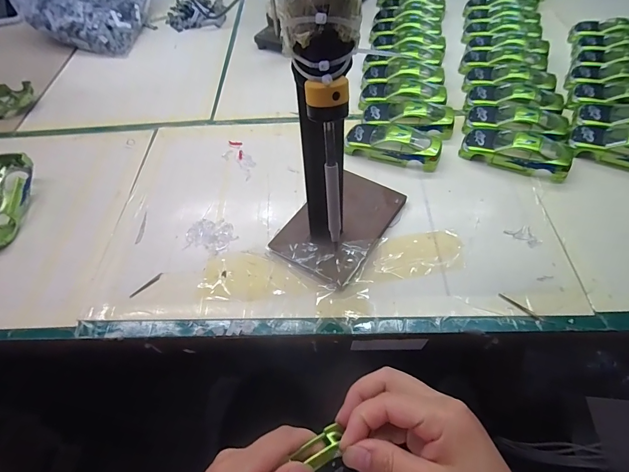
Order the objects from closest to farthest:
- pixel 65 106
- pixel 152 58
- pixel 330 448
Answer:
pixel 330 448, pixel 65 106, pixel 152 58

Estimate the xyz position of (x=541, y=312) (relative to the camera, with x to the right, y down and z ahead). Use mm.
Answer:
(225, 75, 349)

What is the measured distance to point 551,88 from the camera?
528mm

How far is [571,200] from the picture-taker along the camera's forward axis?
424 mm

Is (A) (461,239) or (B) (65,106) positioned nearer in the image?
(A) (461,239)

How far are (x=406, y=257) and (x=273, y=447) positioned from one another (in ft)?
0.82

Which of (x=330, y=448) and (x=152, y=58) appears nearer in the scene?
(x=330, y=448)

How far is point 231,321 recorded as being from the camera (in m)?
0.36

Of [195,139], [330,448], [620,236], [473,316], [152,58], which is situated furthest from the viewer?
[152,58]

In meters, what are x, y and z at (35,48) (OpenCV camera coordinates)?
(-0.565, -0.379, 0.714)

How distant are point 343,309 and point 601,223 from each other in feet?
1.03

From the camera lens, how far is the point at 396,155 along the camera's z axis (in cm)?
46.5

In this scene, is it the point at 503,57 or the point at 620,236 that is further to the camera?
the point at 503,57

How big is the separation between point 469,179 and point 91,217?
1.607ft

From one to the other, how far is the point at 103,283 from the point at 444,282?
0.37 m

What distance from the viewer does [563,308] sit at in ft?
1.14

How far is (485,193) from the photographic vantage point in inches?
17.28

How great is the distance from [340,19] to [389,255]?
0.831ft

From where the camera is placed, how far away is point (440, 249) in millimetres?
397

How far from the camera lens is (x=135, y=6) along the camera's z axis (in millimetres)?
736

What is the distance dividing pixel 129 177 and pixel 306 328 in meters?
0.34

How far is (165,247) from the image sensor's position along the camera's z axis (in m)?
0.42

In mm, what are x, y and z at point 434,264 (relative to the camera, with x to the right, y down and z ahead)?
(132, 32, 387)
